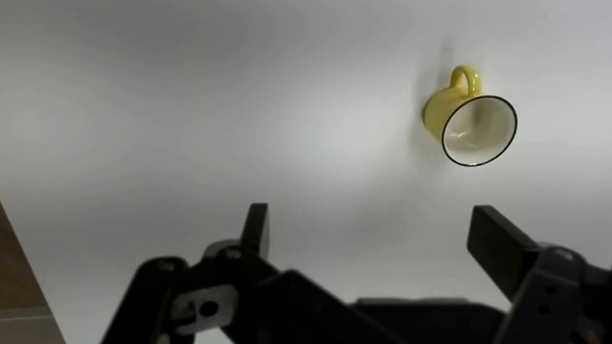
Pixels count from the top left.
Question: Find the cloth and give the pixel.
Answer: I can't see the cloth here.

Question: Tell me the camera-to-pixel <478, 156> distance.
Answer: The depth is 0.512 m.

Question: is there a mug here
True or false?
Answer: True.

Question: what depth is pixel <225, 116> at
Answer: 0.537 m or so.

